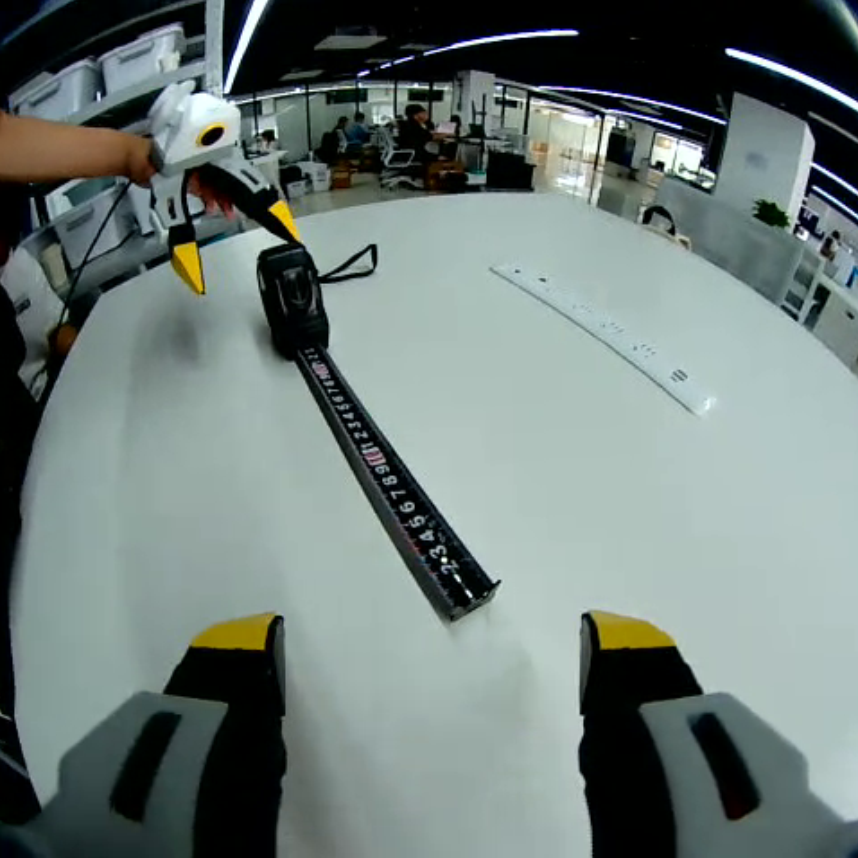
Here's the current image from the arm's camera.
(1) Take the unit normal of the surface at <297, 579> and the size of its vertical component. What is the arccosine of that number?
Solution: approximately 0 degrees
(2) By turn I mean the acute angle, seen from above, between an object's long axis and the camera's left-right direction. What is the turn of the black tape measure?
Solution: approximately 57 degrees
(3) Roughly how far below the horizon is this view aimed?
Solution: approximately 46 degrees
